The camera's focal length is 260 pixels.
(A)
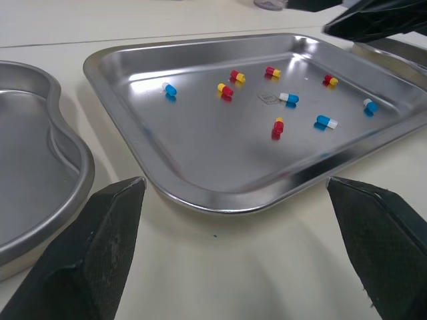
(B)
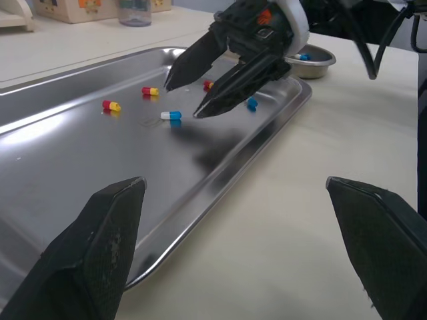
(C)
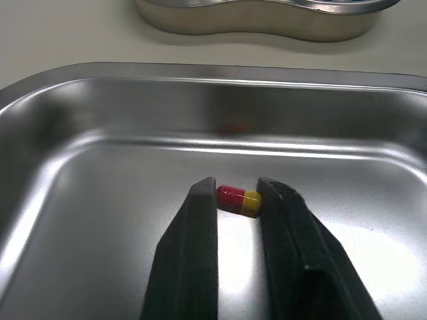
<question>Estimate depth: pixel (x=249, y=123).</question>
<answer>0.112 metres.</answer>
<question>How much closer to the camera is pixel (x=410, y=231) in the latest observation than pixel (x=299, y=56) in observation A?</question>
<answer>0.262 metres.</answer>
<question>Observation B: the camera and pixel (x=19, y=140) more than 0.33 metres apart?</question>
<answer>No.</answer>
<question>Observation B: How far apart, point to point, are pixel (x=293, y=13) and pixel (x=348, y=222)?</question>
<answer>0.169 metres.</answer>
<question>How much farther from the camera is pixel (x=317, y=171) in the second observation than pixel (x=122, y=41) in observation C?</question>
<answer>0.043 metres.</answer>
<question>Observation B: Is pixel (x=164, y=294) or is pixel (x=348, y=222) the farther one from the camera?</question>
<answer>Pixel (x=164, y=294).</answer>
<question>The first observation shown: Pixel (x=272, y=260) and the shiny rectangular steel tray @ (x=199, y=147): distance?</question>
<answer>0.090 metres.</answer>
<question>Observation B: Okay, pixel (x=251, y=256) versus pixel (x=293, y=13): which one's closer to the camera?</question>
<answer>Pixel (x=251, y=256).</answer>
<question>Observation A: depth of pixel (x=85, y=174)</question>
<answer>0.130 metres.</answer>
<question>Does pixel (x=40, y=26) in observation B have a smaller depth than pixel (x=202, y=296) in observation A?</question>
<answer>No.</answer>
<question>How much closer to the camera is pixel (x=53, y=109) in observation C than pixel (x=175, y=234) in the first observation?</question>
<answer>0.026 metres.</answer>
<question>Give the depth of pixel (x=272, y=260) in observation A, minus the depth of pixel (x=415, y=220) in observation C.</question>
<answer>0.031 metres.</answer>
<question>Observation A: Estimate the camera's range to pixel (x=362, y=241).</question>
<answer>0.079 metres.</answer>
